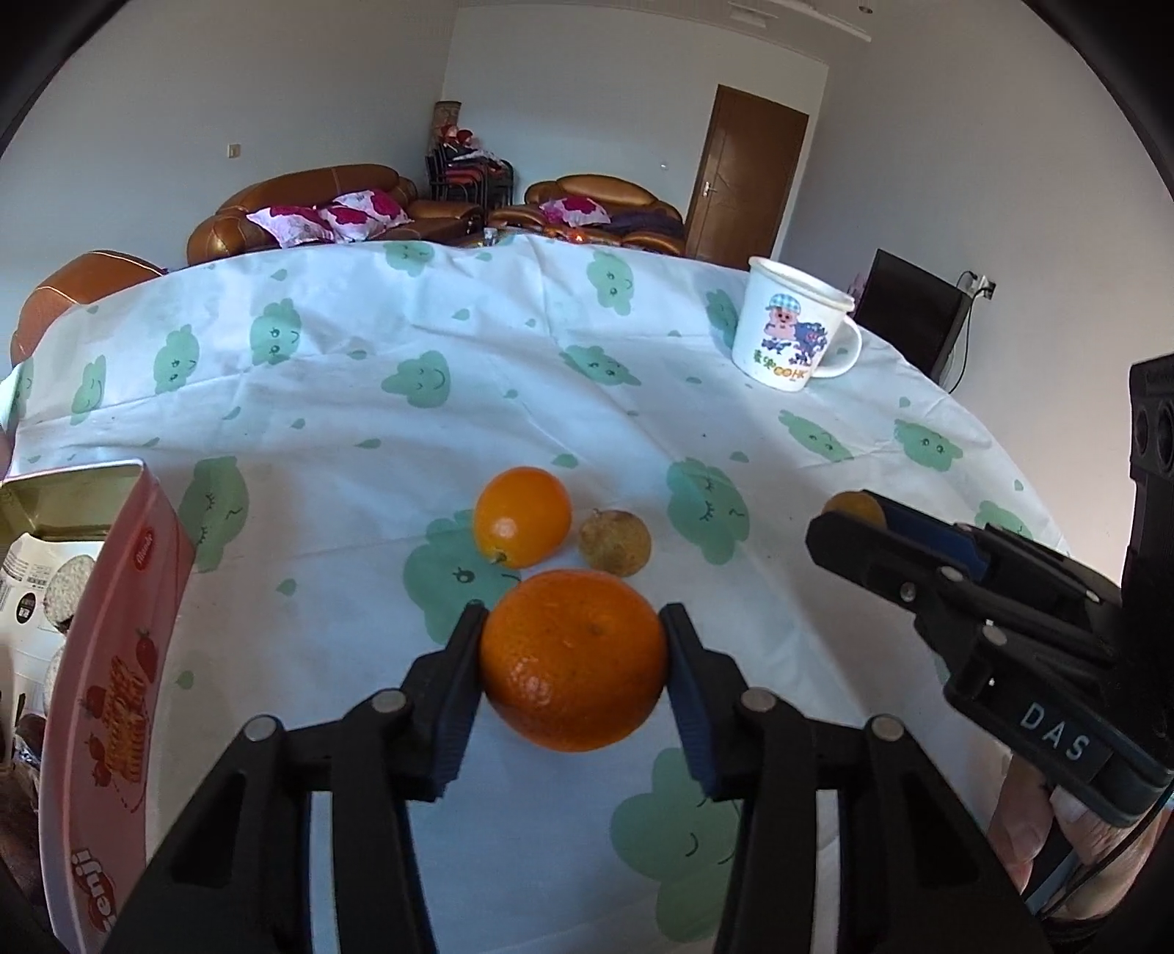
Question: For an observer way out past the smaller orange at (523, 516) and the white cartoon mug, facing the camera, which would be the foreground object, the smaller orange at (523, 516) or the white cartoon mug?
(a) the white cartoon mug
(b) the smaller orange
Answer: a

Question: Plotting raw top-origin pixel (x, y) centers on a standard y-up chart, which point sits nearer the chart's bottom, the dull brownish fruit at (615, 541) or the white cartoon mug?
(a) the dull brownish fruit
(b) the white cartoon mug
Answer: b

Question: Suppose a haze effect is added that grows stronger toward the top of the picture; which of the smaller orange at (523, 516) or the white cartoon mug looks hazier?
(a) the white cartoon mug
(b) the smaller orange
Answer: a

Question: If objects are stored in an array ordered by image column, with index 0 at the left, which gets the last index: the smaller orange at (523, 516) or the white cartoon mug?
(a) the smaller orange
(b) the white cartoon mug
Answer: b

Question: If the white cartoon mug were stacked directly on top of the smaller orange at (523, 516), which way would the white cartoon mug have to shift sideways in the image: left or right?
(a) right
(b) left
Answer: b

